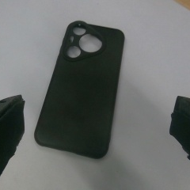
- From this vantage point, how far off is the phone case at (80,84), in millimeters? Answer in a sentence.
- In camera coordinates, the phone case at (80,84) has a depth of 195 mm.
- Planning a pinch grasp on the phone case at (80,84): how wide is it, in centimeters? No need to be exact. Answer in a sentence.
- To grasp the phone case at (80,84), the gripper must open about 8 cm.
